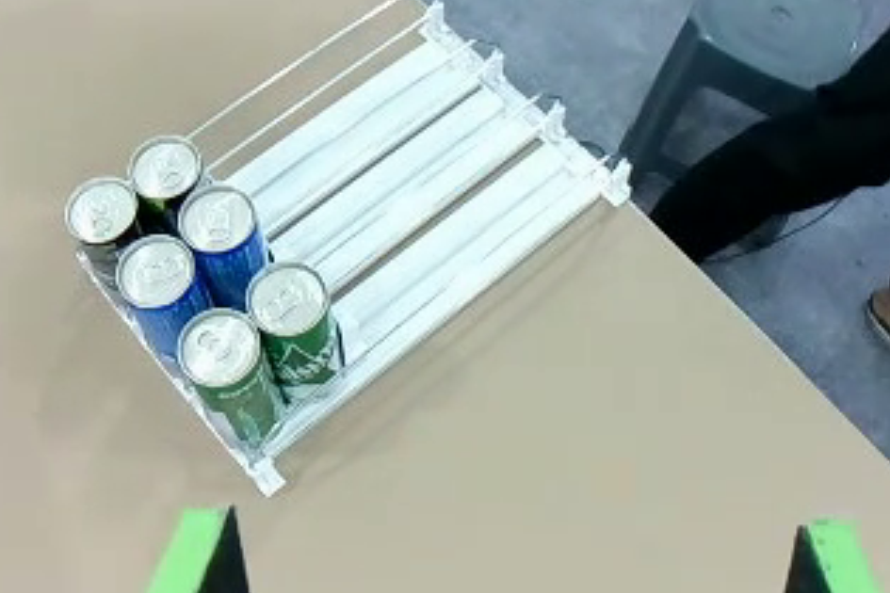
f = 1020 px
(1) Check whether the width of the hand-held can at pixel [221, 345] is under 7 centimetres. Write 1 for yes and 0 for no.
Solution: 1
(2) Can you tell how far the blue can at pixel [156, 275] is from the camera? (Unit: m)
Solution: about 0.622 metres
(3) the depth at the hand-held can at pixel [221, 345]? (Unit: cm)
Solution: about 60.3 centimetres
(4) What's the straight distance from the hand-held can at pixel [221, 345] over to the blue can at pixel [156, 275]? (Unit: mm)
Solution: about 67 millimetres
